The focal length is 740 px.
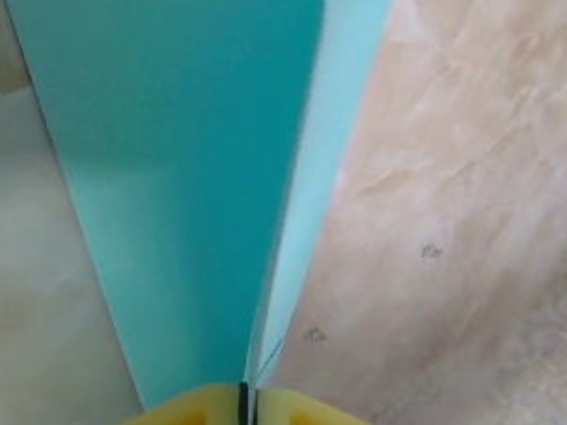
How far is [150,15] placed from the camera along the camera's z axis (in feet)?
0.367

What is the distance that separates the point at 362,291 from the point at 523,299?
0.146 m

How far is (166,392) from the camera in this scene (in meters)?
0.162

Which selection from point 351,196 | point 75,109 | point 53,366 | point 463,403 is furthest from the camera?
point 463,403

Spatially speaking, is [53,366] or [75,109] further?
[53,366]

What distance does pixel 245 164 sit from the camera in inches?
5.64

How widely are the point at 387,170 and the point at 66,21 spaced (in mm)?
108

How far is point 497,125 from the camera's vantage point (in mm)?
228

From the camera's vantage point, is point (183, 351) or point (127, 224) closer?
point (127, 224)

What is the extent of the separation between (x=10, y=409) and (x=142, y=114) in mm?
60

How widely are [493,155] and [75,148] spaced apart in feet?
0.518

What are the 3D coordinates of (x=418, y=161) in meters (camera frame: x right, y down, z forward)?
(0.037, -0.014, 0.202)

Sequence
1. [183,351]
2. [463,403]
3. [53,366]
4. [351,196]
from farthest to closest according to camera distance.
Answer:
[463,403] → [351,196] → [183,351] → [53,366]

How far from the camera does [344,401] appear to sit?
0.244m

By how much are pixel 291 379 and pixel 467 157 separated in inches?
3.29

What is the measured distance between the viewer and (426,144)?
0.661 ft

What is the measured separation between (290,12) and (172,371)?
8.0cm

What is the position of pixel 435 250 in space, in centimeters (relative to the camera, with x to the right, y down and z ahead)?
(4.8, 1.2, 24.0)

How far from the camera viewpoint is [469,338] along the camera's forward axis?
1.009 ft

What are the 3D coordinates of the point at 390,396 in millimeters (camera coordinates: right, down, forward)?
(39, 66, 274)

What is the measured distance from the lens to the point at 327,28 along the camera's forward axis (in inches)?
5.63

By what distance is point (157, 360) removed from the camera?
0.156 metres

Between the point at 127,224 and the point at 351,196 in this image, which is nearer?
the point at 127,224
